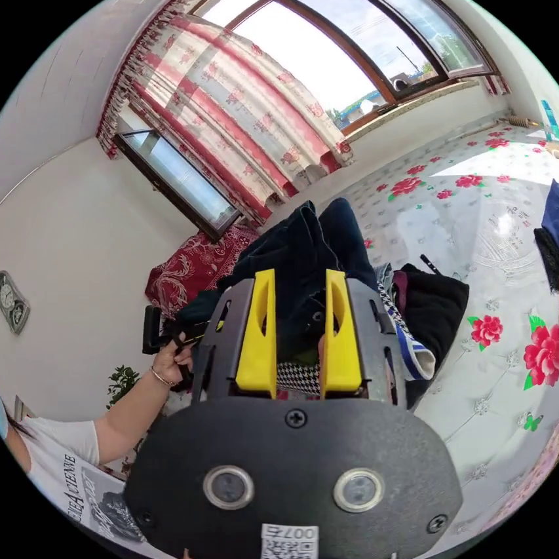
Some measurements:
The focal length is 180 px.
The z-distance from the camera to the surface at (210, 241) is 1.60 metres.
The distance of the surface at (200, 250) from the surface at (378, 195) is about 1.44 metres.
The difference in camera distance, the surface at (211, 251) minus the surface at (299, 175), is 0.23 metres.
Looking at the surface at (378, 195) and the surface at (156, 156), the camera sits closer to the surface at (378, 195).
